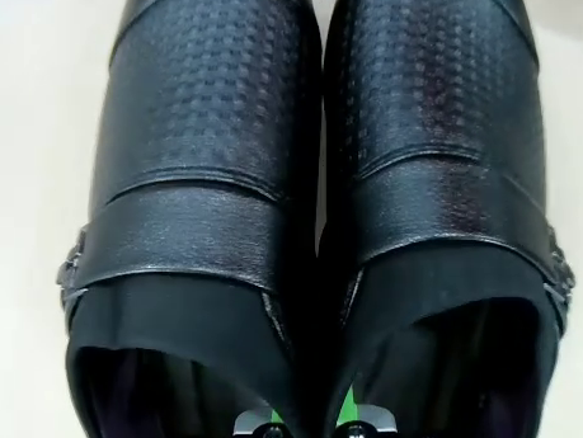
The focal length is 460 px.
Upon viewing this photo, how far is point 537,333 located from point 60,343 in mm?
247

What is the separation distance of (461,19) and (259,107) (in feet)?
0.246

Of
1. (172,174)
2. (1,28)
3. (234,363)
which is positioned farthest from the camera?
(1,28)

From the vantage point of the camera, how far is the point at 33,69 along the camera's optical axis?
224mm

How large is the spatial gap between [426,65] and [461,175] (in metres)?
0.040

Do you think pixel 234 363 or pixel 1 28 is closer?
pixel 234 363

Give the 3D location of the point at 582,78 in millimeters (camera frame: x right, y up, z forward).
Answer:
(176, 90, 234)

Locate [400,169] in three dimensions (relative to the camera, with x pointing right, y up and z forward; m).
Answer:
(0.031, 0.015, 0.130)

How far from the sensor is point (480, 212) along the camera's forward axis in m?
0.117

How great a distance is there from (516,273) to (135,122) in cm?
12.1

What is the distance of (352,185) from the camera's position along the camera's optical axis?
0.139m

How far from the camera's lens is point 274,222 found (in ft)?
0.420

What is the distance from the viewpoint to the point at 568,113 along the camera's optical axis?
23.7 cm

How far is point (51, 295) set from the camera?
23.9 cm

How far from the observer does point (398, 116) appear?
13.6cm

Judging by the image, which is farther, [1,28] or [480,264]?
[1,28]

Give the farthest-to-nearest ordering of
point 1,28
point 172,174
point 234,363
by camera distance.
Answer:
point 1,28, point 172,174, point 234,363

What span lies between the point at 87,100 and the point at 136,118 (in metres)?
0.113

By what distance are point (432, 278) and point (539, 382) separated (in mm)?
50

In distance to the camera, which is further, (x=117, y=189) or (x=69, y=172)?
(x=69, y=172)

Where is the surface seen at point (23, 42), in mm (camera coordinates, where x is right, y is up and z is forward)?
(-155, 104, 222)

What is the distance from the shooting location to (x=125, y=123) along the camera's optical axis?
14.1cm

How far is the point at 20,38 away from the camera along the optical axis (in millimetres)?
222
